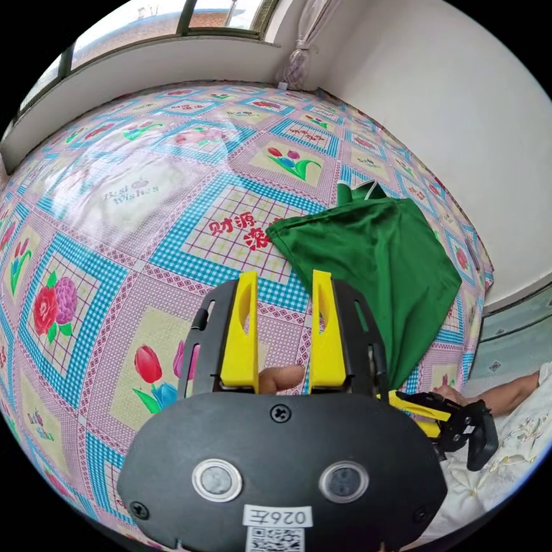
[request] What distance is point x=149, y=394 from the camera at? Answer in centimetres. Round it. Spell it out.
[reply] Twenty centimetres
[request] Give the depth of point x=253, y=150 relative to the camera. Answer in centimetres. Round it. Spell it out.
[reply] Forty-eight centimetres
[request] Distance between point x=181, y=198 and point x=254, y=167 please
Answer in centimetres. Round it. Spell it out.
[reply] Twenty-two centimetres
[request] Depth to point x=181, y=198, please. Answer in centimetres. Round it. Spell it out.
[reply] Thirty-five centimetres
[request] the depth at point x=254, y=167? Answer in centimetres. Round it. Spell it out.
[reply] Forty-five centimetres
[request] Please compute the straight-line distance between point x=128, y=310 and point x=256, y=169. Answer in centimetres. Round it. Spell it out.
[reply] Forty-five centimetres
